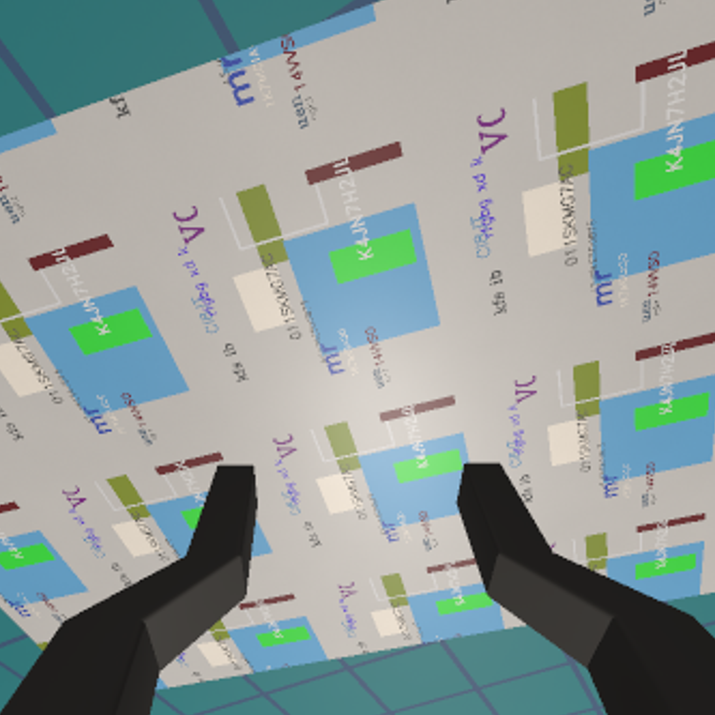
Operator: What translation, sideways and vertical only, points the jaws at the spot at (567, 101)?
Robot: Just 4.2 centimeters to the right and 8.2 centimeters up.
Operator: How much does the wrist need to advance for the fingertips to be even with the sheet of paper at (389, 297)?
Robot: Around 2.6 centimeters to go.
Operator: Work out how far the gripper fingertips are from the spot at (419, 402).
Robot: Around 3.2 centimeters, I'd say.
Operator: Robot self-check: advance 5 centimeters in gripper direction; still short of the spot at (381, 535)? (yes/no)
Robot: no
Operator: Looking at the image, how far left or right of the fingertips is the sheet of paper?
Robot: 0.9 centimeters to the right to line up with the sheet of paper.
